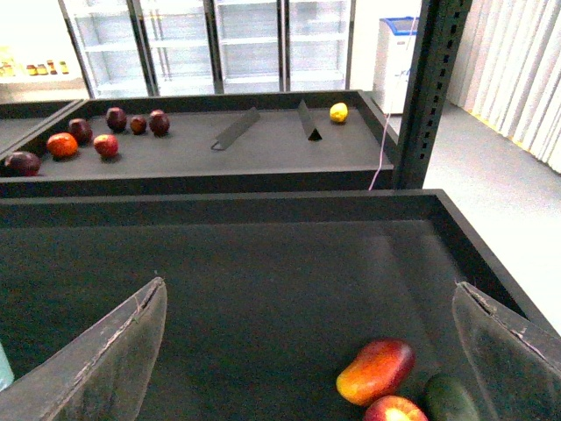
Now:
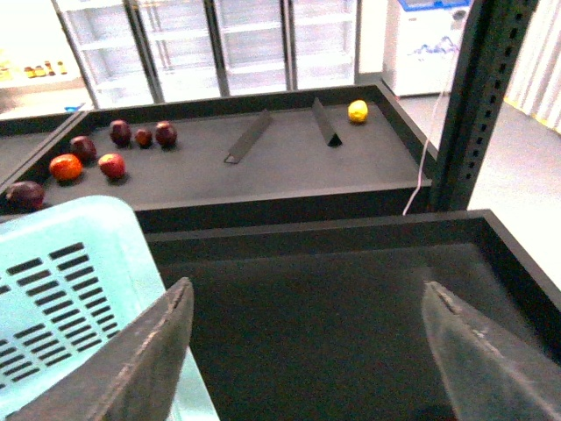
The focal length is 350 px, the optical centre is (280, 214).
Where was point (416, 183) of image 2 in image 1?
[379, 165]
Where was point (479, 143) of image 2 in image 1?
[430, 125]
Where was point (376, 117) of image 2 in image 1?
[355, 119]
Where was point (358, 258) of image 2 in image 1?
[324, 227]
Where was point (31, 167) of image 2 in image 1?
[29, 142]
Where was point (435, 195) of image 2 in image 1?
[396, 176]
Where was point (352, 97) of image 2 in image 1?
[335, 101]
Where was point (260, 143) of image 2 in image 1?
[246, 134]
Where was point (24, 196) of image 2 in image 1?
[22, 164]
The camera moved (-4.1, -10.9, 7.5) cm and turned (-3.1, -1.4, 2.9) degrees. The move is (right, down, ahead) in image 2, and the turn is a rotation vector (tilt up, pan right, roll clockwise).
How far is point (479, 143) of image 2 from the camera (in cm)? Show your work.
Same point in image 1: (430, 125)
Lens distortion: small
Corrected for the turn = (430, 125) rotated by (3.1, 1.4, -2.9) degrees = (437, 95)
Disparity in y = 95 − 143 = -48 px
Pixels from centre = 95 − 214 = -119 px
Depth = (focal length × move down − pixels from centre × move ahead) / disparity = (350 × (-10.9) − (-119) × 7.5) / (-48) = (-3815 − (-892.5)) / (-48) = -2922.5 / (-48) = 60.9 cm
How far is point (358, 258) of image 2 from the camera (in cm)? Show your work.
Same point in image 1: (324, 227)
Lens distortion: small
Corrected for the turn = (324, 227) rotated by (3.1, 1.4, -2.9) degrees = (333, 206)
Disparity in y = 206 − 258 = -52 px
Pixels from centre = 206 − 214 = -8 px
Depth = (focal length × move down − pixels from centre × move ahead) / disparity = (350 × (-10.9) − (-8) × 7.5) / (-52) = (-3815 − (-60)) / (-52) = -3755 / (-52) = 72.2 cm
